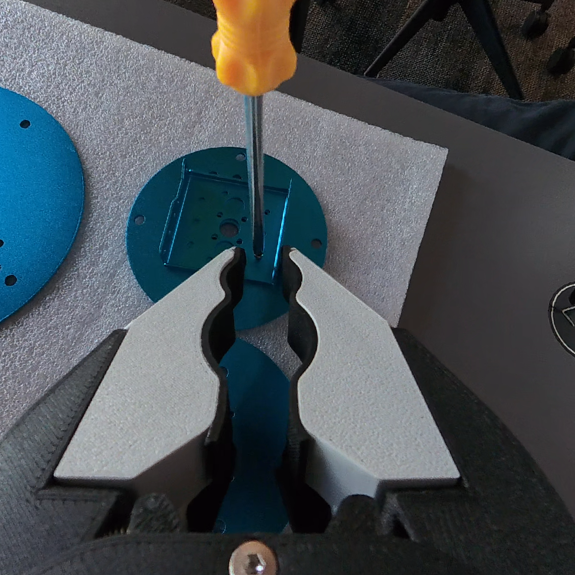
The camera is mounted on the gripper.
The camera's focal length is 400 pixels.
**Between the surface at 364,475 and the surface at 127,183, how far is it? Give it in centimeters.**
About 14.7 cm

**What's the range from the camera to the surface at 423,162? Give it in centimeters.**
About 18.2 cm

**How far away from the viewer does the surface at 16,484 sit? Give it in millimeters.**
About 61 mm

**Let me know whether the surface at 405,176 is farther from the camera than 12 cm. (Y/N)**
Y

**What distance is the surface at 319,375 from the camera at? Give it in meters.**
About 0.083 m

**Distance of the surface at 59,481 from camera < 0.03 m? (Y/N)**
N

